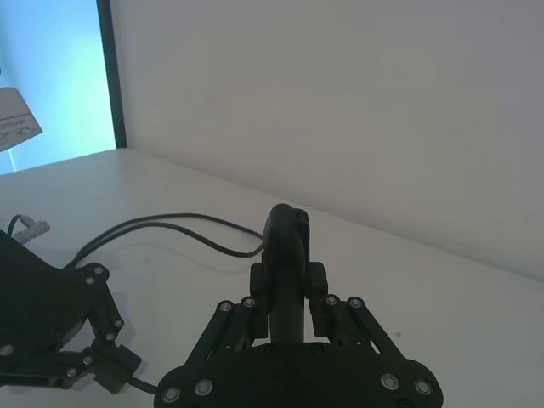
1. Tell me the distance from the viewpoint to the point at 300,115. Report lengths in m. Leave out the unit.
0.516
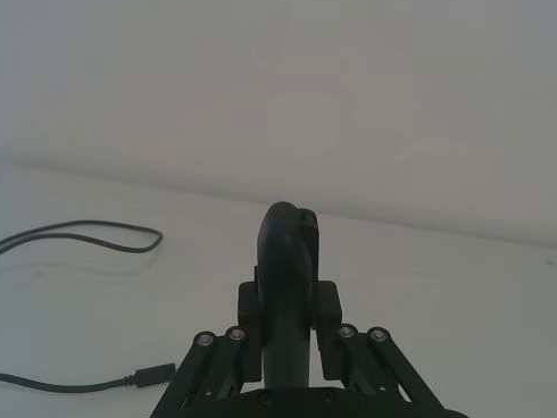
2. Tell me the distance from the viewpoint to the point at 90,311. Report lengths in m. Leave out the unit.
0.444
